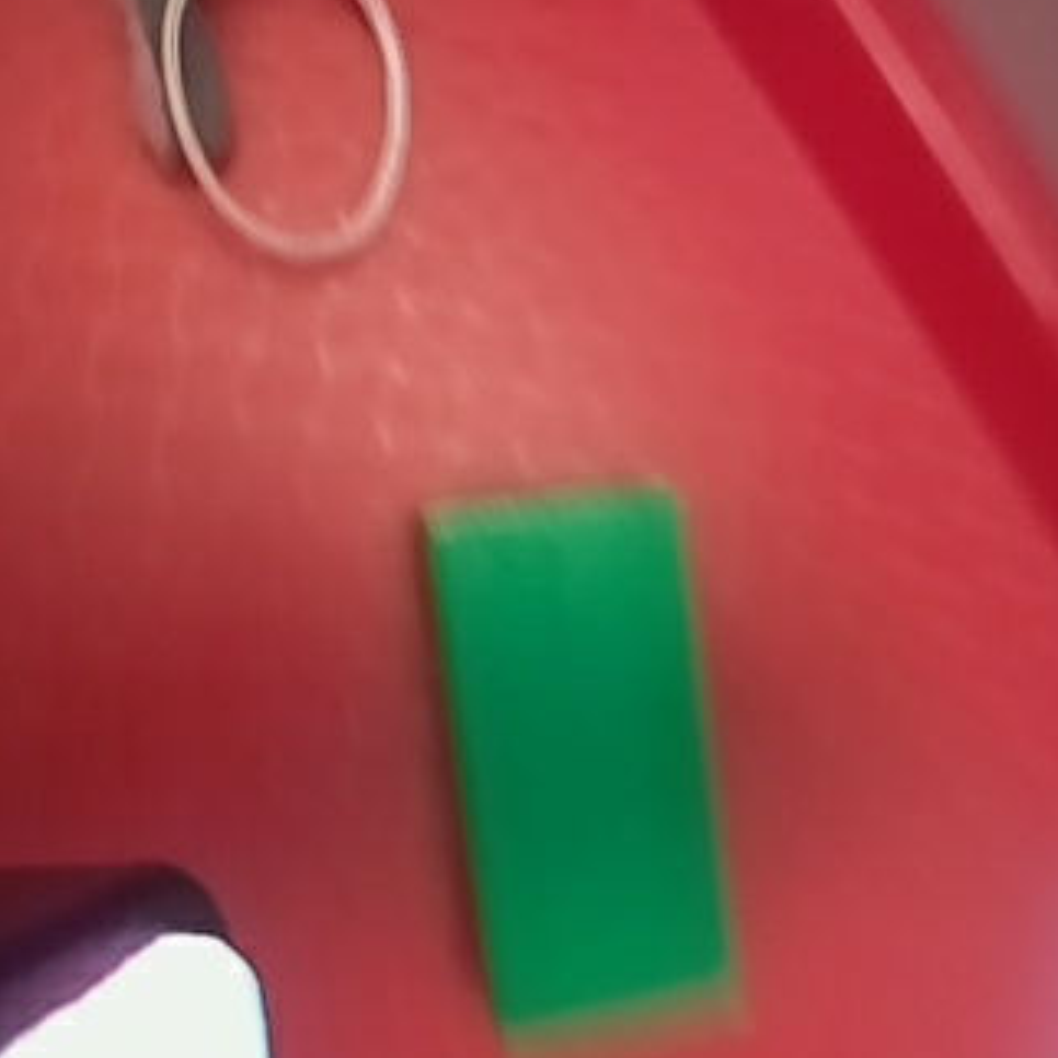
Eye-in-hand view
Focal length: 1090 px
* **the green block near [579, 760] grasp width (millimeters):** 34
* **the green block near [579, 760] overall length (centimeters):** 7.5
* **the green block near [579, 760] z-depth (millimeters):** 143
